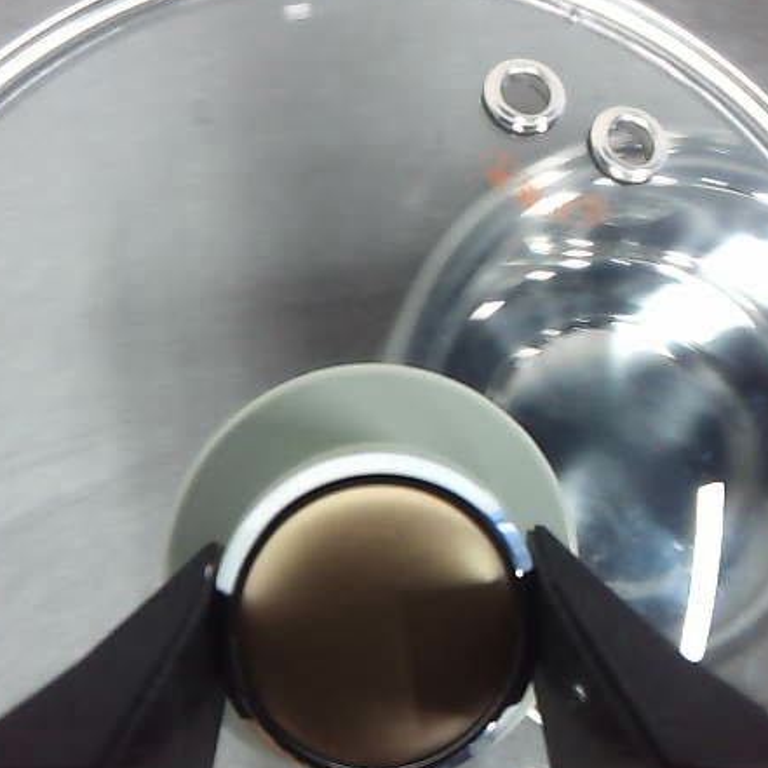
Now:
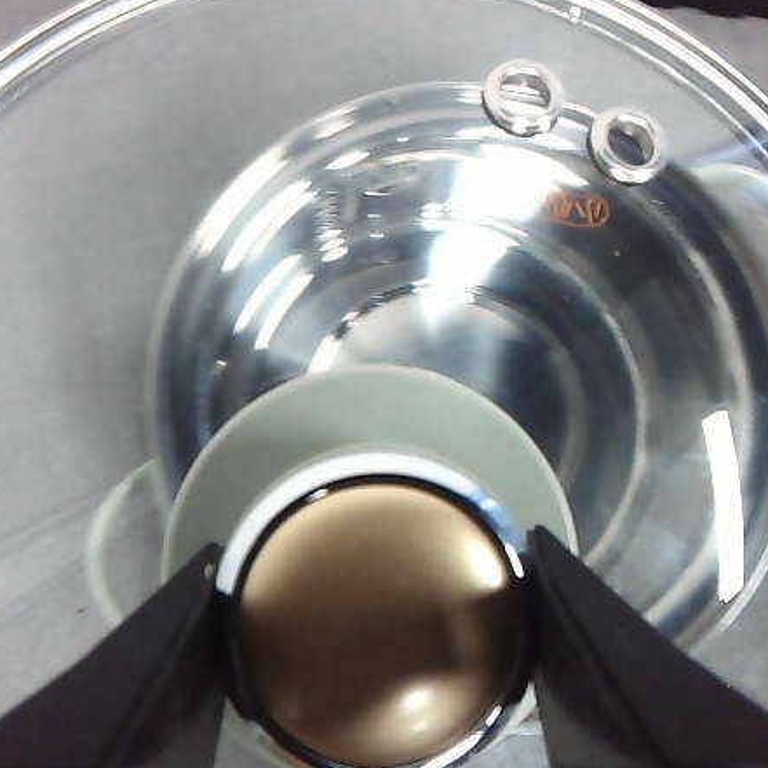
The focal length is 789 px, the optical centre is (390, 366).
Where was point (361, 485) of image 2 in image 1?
moved
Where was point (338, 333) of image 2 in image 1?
[541, 351]
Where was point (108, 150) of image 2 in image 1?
[330, 129]
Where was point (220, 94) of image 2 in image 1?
[444, 96]
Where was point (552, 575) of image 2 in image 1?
on the gripper
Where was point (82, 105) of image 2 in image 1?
[313, 82]
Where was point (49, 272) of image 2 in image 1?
[254, 234]
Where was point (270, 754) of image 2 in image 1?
on the gripper
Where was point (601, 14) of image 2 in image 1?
moved
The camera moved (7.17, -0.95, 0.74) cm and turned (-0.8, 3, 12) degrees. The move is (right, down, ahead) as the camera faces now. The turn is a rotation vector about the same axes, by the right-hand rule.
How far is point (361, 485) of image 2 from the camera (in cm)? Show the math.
Same point in image 1: it moved, so can't triangulate
Depth ≈ 9.8 cm
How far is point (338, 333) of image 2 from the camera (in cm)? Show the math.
Same point in image 1: (541, 351)
Lens distortion: small
With the camera's turn undone = (541, 351) rotated by (0.8, -3, -12) degrees = (491, 314)
Parallax in x = 491 - 338 = 153 px
Pixels from centre = 491 - 390 = 101 px
Depth = (focal length × move right - pixels from centre × move ahead) / parallax = (789 × 7.17 - 101 × 0.74) / 153 = (5657.13 - 74.74) / 153 = 5582.39 / 153 = 36.5 cm
